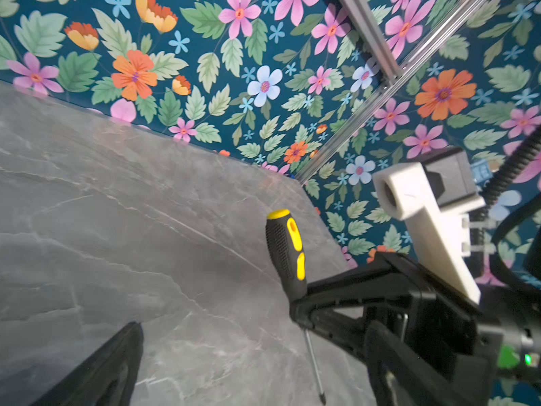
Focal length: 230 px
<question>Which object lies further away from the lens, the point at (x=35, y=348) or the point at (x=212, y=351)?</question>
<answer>The point at (x=212, y=351).</answer>
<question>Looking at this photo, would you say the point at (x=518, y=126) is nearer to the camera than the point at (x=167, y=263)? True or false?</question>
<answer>False.</answer>
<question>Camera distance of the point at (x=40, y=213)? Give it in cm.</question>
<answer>23.0cm.</answer>
